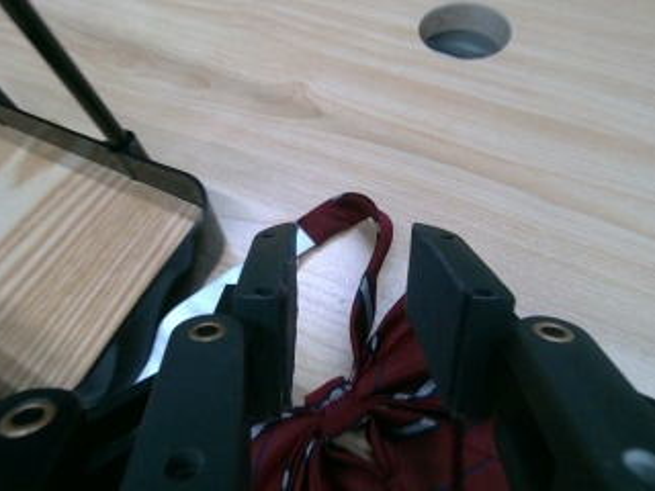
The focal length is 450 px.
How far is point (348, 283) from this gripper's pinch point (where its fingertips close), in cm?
6.7

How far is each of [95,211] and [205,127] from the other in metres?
0.07

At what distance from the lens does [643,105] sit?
0.701ft

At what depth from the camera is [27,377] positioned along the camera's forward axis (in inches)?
6.26

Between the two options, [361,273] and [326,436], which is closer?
[326,436]

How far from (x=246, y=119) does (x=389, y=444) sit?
0.17m

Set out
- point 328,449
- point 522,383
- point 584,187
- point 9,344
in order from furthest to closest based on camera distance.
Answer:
point 584,187
point 9,344
point 328,449
point 522,383

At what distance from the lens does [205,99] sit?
9.32 inches

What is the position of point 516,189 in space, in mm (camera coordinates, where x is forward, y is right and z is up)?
(196, 83, 25)

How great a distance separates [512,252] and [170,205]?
0.474 ft

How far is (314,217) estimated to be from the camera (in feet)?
0.61

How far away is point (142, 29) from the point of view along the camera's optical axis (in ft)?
0.89

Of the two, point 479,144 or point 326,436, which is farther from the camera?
point 479,144

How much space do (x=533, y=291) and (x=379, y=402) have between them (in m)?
0.08

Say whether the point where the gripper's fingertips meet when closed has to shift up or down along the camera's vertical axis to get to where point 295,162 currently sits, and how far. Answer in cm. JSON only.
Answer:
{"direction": "up", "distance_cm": 4.6}

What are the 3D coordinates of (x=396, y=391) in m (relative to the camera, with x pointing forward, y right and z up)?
(0.143, 0.022, -0.047)

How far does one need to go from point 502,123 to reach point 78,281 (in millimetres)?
202

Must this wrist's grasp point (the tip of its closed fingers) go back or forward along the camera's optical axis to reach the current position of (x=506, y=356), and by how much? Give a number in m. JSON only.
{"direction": "back", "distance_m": 0.041}

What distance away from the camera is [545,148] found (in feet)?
0.67

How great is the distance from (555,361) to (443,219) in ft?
0.43

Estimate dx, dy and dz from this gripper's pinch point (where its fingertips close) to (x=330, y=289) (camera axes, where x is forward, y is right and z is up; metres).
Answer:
(0.066, -0.005, -0.011)

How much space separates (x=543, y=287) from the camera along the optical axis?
0.17 m

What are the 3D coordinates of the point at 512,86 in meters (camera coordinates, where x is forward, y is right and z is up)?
(0.226, 0.093, 0.080)

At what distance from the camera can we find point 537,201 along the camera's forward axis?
192 mm

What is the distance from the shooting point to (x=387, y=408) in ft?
0.46

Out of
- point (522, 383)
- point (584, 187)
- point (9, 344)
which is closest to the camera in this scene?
point (522, 383)
